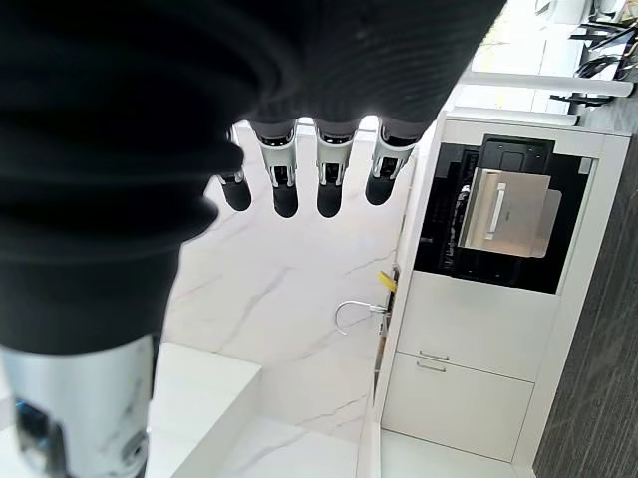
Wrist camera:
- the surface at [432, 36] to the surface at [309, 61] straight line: 2.4 cm
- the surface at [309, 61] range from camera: 6.5 cm
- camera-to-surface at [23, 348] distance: 6.3 cm
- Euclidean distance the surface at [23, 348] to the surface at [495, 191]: 131.2 cm
